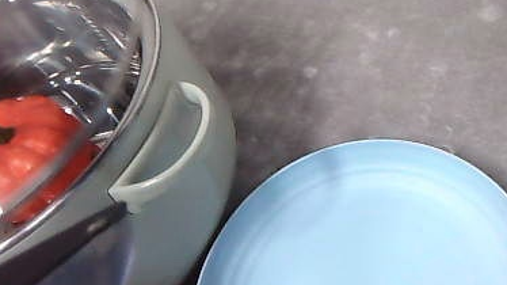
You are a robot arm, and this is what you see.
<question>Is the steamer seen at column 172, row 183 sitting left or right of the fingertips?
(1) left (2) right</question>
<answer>(1)</answer>
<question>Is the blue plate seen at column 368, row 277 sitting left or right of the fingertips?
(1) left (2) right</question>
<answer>(2)</answer>
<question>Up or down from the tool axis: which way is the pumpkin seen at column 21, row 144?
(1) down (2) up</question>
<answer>(1)</answer>
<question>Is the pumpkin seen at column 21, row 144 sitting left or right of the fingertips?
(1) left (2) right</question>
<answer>(1)</answer>
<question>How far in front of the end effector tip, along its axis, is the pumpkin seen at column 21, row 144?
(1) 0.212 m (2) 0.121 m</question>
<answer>(1)</answer>
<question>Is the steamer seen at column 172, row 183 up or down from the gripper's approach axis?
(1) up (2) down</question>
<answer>(2)</answer>
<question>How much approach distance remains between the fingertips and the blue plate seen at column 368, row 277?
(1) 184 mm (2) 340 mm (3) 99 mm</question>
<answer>(1)</answer>
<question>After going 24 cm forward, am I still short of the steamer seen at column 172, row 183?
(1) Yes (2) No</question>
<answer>(2)</answer>
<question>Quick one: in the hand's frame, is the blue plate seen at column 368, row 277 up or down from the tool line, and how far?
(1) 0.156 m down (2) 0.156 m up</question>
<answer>(1)</answer>
